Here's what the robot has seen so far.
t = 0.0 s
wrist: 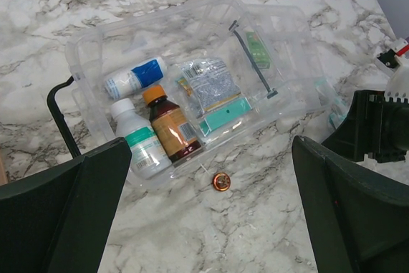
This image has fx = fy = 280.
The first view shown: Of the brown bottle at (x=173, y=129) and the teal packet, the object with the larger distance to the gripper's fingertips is the teal packet.
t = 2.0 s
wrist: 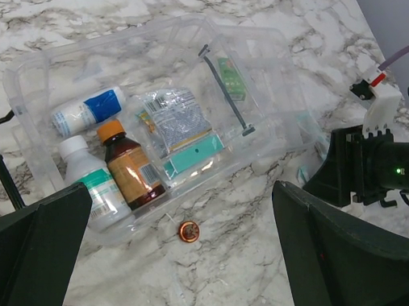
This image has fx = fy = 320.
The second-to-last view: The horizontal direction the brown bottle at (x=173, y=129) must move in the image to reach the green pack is right.
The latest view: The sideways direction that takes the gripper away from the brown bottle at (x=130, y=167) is right.
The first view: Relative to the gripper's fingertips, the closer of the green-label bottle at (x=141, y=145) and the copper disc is the green-label bottle.
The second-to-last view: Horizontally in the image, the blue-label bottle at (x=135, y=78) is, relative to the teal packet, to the left.
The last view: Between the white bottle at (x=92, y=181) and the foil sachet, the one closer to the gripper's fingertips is the white bottle.
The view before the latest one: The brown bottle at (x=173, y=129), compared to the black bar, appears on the left side in the image.
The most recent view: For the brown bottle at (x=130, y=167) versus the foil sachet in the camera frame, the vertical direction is down.
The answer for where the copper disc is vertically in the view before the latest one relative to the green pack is down.
